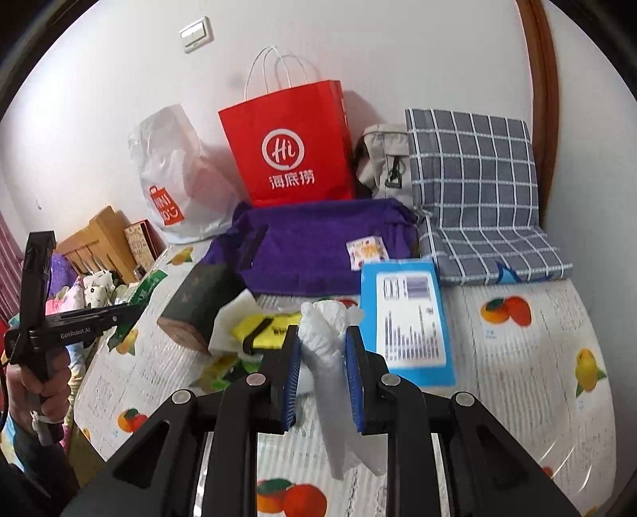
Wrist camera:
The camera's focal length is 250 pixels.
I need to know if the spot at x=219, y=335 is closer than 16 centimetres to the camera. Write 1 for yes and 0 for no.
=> 0
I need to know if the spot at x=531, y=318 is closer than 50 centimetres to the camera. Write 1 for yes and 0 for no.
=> 1
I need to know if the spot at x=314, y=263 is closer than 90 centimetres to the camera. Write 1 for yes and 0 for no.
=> 1
